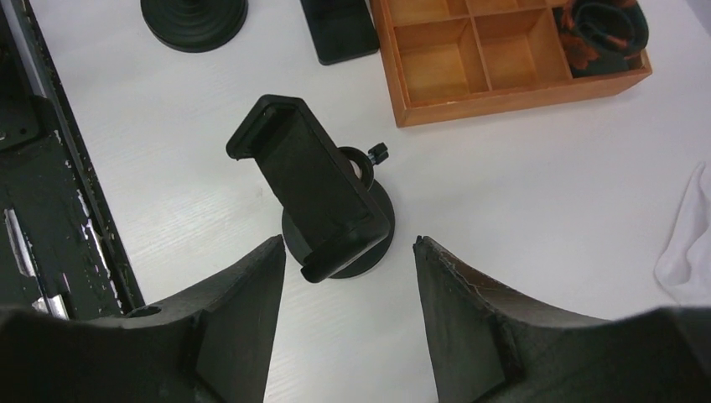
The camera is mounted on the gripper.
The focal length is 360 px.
Lining my fingers up with the cloth at [603, 29] takes a sideways move of twenty-four centimetres to the right.
The forward offset of the cloth at [603, 29] from the gripper's fingertips along the gripper's axis is twenty-seven centimetres.
Looking down the gripper's axis, the fingertips are behind the tray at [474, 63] by twenty-seven centimetres.
The lateral move that lines the hand up with the tray is thirteen centimetres to the right.
